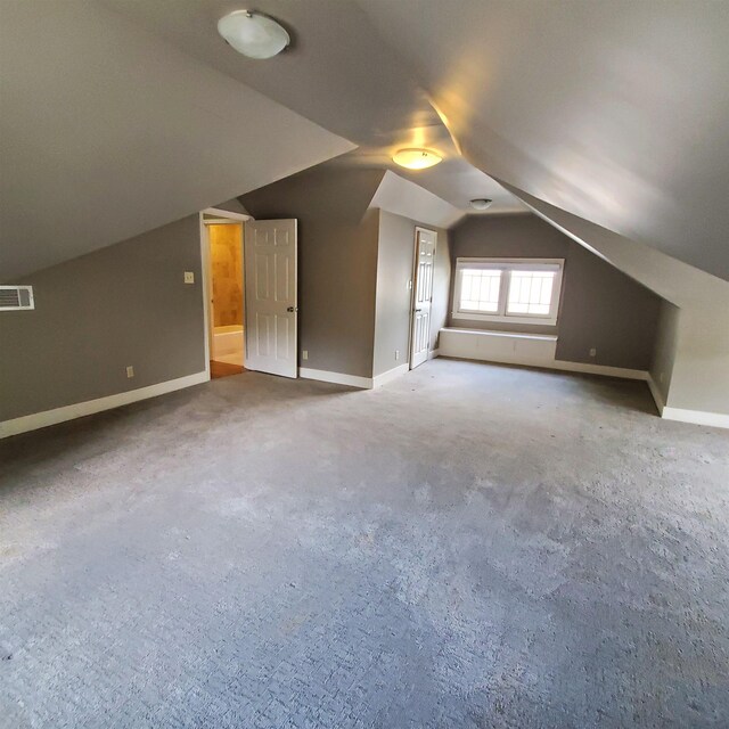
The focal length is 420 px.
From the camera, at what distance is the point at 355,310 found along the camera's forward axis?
4.96m

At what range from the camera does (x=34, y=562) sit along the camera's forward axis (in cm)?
194

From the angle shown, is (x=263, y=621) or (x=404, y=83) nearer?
(x=263, y=621)

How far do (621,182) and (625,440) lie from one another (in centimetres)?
294

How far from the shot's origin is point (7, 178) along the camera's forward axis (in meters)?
2.07

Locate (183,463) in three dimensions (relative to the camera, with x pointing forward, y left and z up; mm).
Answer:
(2961, 1282, -700)

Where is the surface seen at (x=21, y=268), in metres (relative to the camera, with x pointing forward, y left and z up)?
(3.00, 2.47, 0.69)

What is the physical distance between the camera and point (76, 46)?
1701 mm

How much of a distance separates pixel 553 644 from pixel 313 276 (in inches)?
173

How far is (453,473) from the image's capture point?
2.97 meters

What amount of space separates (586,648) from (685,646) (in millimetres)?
392

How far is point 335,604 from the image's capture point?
5.80 ft

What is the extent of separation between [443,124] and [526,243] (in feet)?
14.8

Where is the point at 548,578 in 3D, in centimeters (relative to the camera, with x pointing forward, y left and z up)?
(196, -87, -100)

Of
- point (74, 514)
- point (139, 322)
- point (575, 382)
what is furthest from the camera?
point (575, 382)

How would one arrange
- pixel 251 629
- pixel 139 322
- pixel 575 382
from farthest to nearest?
pixel 575 382 > pixel 139 322 > pixel 251 629

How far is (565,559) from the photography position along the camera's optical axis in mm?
2092

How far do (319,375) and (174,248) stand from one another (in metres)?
2.18

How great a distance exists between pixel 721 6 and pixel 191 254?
4724 millimetres

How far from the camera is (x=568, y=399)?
16.0ft

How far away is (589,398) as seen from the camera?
4945 millimetres

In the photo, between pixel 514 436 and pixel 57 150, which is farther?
pixel 514 436

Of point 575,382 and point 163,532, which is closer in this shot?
point 163,532
